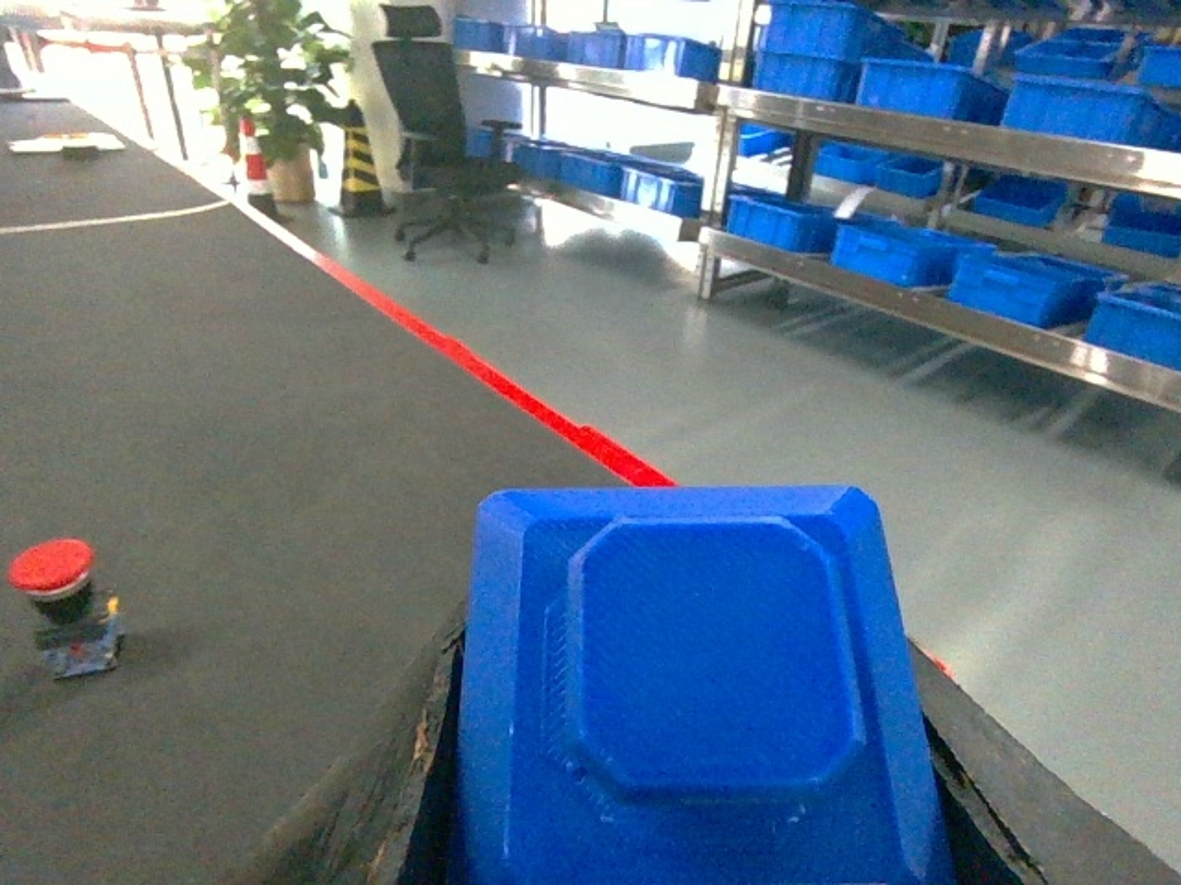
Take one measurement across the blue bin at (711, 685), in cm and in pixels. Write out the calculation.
Actual span ≈ 4.5 cm
Opposite edges: (462, 685), (914, 685)
Span in the image = 914 − 462 = 452 px
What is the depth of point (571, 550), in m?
0.07
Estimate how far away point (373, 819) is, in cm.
6.1
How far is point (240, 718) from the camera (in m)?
0.42
